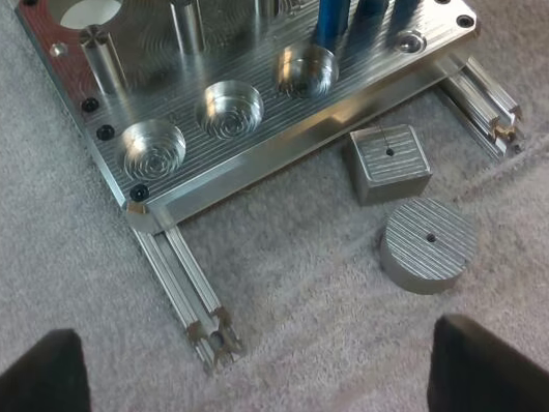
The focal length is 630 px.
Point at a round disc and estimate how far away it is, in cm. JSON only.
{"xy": [427, 244], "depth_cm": 34.1}
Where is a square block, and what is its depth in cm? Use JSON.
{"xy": [388, 163], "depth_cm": 36.1}
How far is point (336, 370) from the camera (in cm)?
34.0
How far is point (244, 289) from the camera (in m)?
0.362
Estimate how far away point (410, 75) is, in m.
0.364
